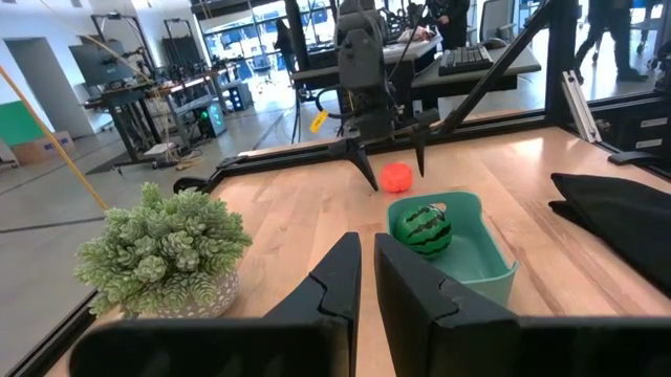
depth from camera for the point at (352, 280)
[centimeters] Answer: approximately 7.4 centimeters
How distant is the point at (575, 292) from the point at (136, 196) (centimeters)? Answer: approximately 353.3 centimeters
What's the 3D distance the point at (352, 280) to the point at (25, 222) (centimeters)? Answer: approximately 415.6 centimeters
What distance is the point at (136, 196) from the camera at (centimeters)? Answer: approximately 314.7 centimeters
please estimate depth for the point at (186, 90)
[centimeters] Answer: approximately 427.2 centimeters
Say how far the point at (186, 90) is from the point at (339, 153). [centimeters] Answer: approximately 435.0 centimeters
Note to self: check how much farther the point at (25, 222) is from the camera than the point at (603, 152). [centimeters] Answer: approximately 254.3 centimeters
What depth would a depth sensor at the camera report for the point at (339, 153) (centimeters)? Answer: approximately 56.7 centimeters
